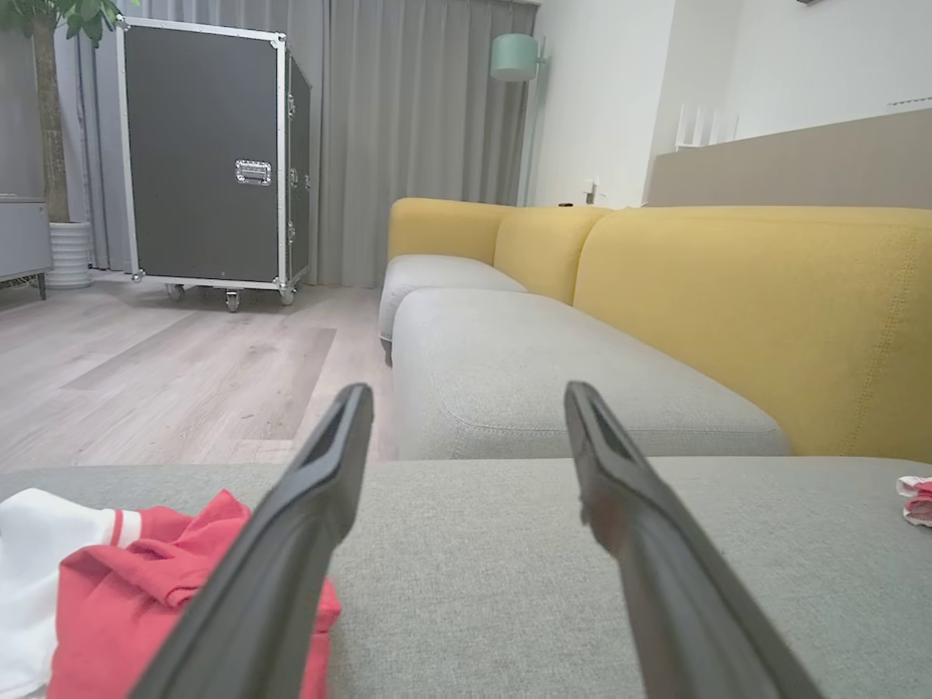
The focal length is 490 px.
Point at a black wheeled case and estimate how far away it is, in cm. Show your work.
Pixel: (208, 157)
Endpoints: (214, 26), (214, 287)
Apparent size = 287 - 26 = 261 px
True size ≈ 116.2 cm
Distance from the camera = focal length * true size / apparent size = 490 * 116.2 / 261 = 218.2 cm
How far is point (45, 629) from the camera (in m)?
0.21
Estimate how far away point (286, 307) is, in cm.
266.5
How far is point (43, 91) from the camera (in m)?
2.39
